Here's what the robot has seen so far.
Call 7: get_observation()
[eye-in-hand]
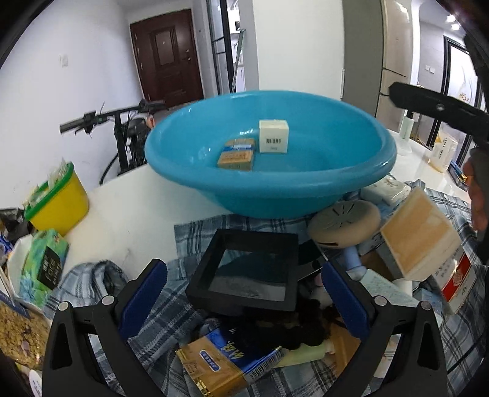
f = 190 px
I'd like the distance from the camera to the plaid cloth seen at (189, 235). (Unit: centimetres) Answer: Around 21.6 cm.
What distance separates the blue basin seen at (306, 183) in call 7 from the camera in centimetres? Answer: Around 11.8 cm.
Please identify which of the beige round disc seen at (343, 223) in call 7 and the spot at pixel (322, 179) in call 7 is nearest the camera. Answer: The spot at pixel (322, 179) in call 7.
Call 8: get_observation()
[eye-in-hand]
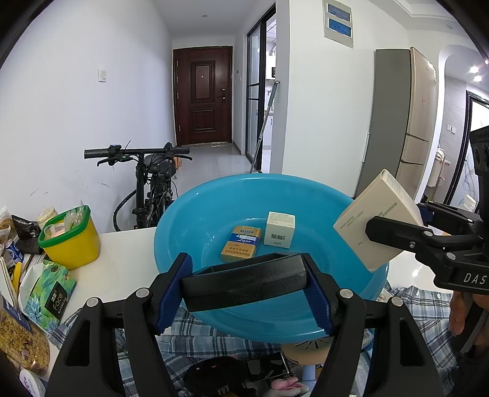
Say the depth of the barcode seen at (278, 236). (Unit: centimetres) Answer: Around 33.8 cm.
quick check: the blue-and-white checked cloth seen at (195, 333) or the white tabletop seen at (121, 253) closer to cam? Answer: The blue-and-white checked cloth.
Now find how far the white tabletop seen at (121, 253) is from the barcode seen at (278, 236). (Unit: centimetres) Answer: Around 31.8 cm.
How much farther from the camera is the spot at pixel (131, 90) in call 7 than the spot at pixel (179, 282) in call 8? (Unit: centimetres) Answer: 194.4 cm.
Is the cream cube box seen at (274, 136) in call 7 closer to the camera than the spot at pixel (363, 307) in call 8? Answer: No.
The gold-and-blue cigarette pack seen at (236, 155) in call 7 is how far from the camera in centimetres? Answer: Around 29.4 cm.
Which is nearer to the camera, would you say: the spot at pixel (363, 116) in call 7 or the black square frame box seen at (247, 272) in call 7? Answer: The black square frame box seen at (247, 272) in call 7.
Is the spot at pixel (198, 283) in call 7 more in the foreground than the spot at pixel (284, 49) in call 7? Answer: Yes.
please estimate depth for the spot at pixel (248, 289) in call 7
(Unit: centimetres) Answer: Around 11.3 cm.
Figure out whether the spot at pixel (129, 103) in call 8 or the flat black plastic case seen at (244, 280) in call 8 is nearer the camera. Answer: The flat black plastic case seen at (244, 280) in call 8.
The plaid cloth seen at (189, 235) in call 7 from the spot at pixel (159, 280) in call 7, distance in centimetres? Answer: Around 12.5 cm.
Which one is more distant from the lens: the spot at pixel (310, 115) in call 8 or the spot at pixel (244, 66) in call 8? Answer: The spot at pixel (244, 66) in call 8.
